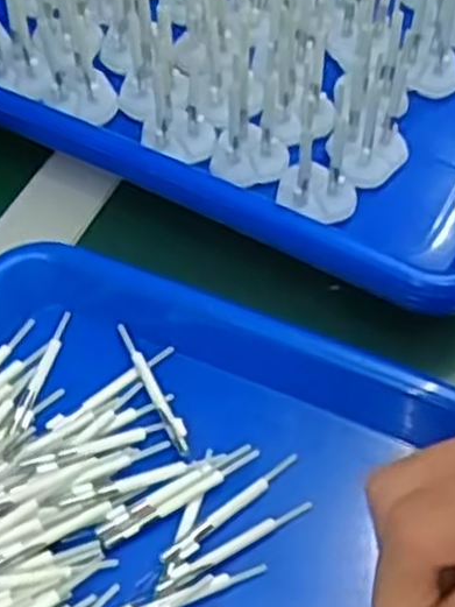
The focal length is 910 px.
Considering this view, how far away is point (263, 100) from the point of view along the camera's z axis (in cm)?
44.7

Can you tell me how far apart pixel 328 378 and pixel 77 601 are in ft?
0.43

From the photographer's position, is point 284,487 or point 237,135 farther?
point 237,135

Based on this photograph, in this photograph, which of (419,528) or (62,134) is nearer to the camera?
(419,528)

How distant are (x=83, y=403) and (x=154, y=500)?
0.06m

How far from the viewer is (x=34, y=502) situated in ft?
1.11

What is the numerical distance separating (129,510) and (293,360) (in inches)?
3.58

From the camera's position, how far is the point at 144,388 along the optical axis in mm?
386

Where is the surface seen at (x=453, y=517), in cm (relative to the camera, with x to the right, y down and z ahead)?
(5.6, 5.4, 22.7)

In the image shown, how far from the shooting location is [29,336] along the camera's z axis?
409 millimetres

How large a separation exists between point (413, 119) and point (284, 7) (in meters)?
0.10

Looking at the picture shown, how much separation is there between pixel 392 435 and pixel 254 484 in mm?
61

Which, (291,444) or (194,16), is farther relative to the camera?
(194,16)

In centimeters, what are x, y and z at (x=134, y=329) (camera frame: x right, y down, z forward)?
(-4.2, 1.2, 40.5)

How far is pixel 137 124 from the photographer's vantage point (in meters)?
0.47

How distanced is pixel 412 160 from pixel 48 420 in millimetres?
214

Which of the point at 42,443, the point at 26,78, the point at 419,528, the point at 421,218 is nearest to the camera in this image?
the point at 419,528

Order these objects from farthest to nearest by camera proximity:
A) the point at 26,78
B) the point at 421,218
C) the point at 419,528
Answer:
the point at 26,78
the point at 421,218
the point at 419,528

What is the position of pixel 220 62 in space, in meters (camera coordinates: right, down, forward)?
(-0.004, -0.127, 0.481)

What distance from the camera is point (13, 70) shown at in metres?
0.47

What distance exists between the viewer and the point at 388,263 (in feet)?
1.26

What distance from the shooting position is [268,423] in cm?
38.1

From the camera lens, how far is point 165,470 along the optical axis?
36.1 centimetres
